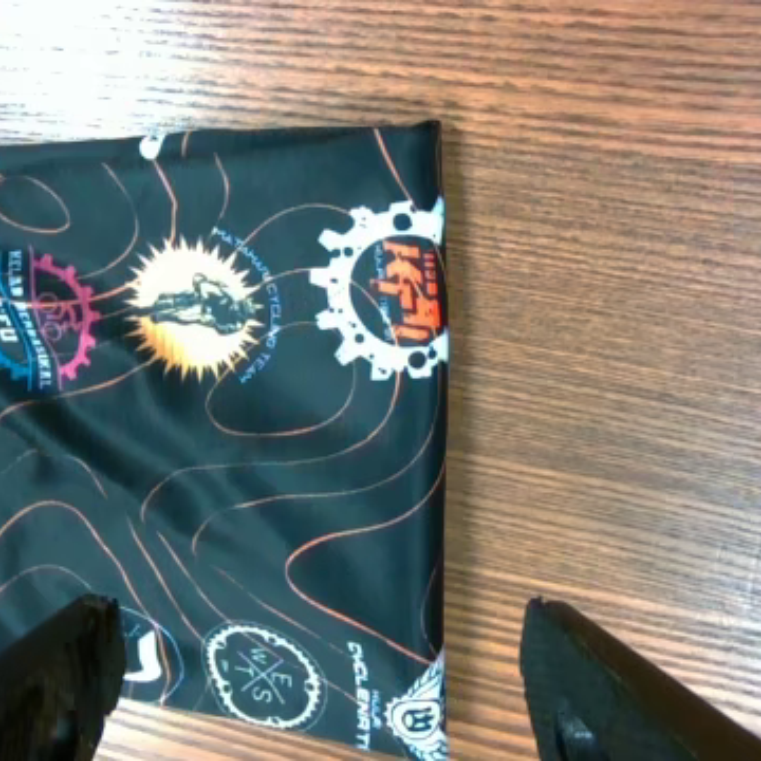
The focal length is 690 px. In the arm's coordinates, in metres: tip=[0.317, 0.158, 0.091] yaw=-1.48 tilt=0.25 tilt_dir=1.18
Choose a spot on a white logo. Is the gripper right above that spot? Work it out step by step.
White logo: at (415, 711)
Going straight down, the gripper lands at: (401, 402)
Error right in the image ≈ 0.008 m
Error up in the image ≈ -0.097 m
Image right, in the arm's axes = (cos(yaw), sin(yaw)) = (cos(-1.48), sin(-1.48)) = (0.091, -0.996)
Image up, in the arm's axes = (-sin(yaw), cos(yaw)) = (0.996, 0.091)
Move = error right * image right + error up * image up = 0.008 * (0.091, -0.996) + (-0.097) * (0.996, 0.091) = (-0.096, -0.017) m
Goal = tip + move = (0.317, 0.158) + (-0.096, -0.017) = (0.221, 0.141) m
Distance to move = sqrt((-0.096)^2 + (-0.017)^2) = 0.097 m
Lined up (within 0.02 m)? 0.097 >= 0.02, so no
